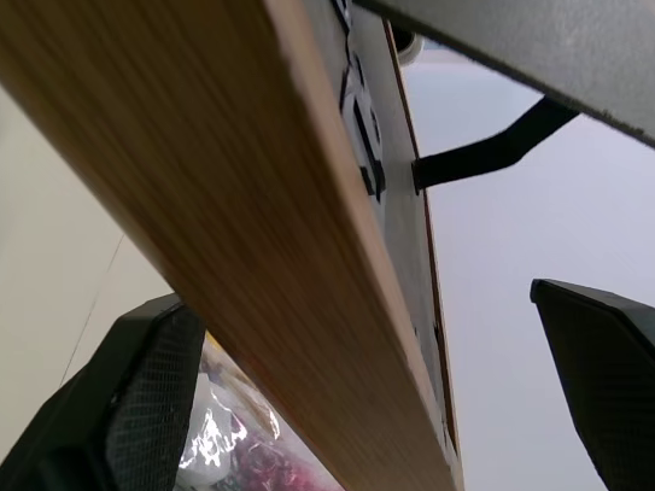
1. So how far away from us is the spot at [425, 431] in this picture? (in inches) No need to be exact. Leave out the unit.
4
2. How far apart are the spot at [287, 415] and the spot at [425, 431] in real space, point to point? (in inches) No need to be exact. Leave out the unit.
1
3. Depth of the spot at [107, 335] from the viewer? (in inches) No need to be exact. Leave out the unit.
3
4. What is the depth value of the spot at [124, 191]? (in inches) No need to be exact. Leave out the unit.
2
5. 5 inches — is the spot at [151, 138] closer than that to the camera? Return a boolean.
True
